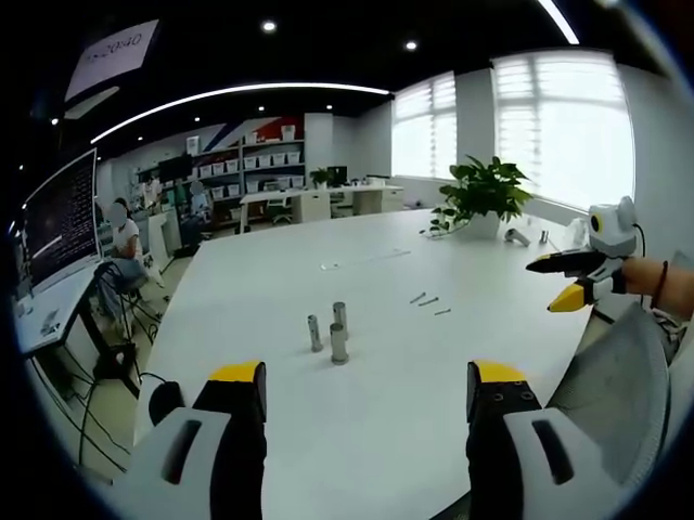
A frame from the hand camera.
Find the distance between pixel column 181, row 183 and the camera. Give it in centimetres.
About 352.8 cm
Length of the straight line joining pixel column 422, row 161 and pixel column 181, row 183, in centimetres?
About 484.3 cm
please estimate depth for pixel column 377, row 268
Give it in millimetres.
About 625 mm
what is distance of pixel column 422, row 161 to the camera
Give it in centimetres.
About 348.6 cm
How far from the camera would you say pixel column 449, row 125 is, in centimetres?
About 275.7 cm
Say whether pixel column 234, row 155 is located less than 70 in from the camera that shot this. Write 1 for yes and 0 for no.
0
